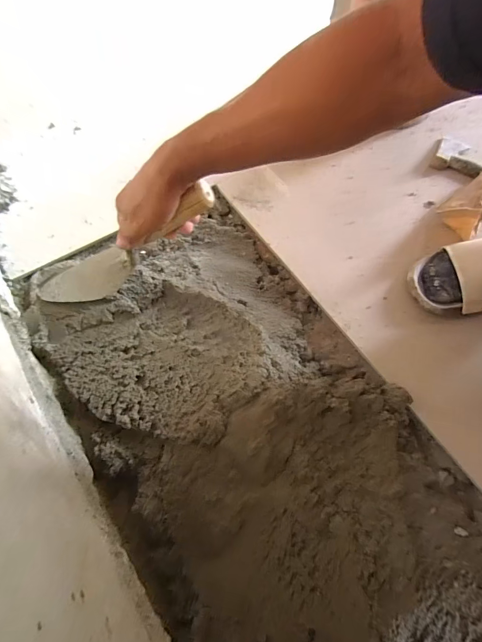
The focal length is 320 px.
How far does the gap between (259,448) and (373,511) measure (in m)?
0.146

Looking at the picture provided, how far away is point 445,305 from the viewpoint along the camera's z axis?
0.467 m

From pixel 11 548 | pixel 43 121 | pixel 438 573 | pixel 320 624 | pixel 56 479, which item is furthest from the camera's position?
pixel 43 121

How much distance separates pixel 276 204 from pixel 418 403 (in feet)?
1.256

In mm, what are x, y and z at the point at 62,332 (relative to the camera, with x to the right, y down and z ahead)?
(-254, 17, 449)

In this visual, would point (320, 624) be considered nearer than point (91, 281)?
Yes

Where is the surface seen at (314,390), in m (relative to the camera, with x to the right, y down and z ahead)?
(0.093, 0.089, 0.408)

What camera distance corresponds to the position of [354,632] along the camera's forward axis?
1.014 feet

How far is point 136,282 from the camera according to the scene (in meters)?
0.476

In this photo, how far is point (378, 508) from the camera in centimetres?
36.4

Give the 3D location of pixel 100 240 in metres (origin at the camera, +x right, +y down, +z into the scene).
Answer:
(-0.230, -0.132, 0.522)

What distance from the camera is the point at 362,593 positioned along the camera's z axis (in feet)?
1.038

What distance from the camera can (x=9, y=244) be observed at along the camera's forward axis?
50.4cm

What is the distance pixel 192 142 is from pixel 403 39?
6.43 inches

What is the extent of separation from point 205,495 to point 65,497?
0.151 m

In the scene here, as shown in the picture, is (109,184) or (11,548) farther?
(109,184)

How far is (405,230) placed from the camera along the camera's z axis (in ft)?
1.786

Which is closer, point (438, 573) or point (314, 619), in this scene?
point (314, 619)

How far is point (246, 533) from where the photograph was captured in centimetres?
35.2

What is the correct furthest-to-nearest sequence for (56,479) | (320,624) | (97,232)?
(97,232), (320,624), (56,479)

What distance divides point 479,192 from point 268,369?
47.8cm

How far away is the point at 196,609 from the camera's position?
1.052 feet

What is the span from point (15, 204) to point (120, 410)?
1.361ft
